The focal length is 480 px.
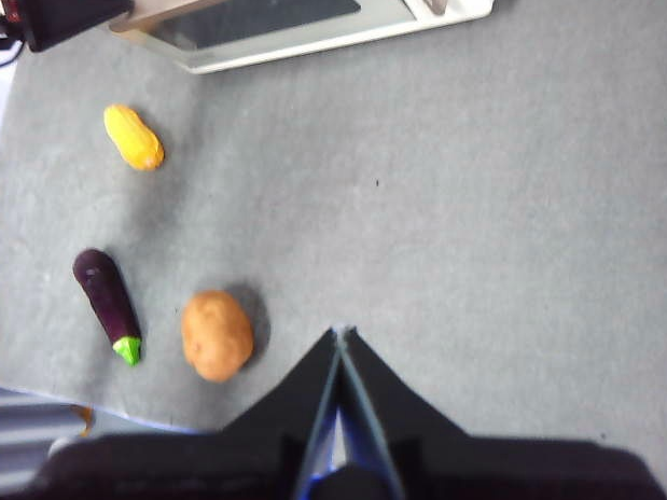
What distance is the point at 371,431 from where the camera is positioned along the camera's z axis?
3.37 inches

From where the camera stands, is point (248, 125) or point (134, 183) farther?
point (134, 183)

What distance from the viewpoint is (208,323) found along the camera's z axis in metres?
0.456

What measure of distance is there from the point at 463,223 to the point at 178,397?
352 millimetres

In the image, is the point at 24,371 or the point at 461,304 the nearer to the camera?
the point at 461,304

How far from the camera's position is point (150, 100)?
67.1 cm

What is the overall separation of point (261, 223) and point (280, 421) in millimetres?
446

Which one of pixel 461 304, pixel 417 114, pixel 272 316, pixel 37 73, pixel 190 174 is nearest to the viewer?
pixel 461 304

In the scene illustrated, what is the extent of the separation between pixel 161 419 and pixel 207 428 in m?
0.068

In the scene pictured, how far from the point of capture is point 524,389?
353 millimetres

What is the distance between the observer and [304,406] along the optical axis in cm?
8.8

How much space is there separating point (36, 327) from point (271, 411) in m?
0.734

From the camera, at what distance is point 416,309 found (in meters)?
0.409

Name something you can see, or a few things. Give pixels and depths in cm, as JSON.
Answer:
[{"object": "potato", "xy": [217, 334], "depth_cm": 45.1}, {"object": "purple eggplant", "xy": [107, 303], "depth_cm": 57.6}]

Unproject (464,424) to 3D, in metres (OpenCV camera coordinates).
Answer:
(0.100, 0.132, 0.370)

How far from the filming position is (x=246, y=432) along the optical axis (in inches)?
3.08

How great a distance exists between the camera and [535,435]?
0.343 m

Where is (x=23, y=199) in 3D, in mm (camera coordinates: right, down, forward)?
(-494, -80, 790)
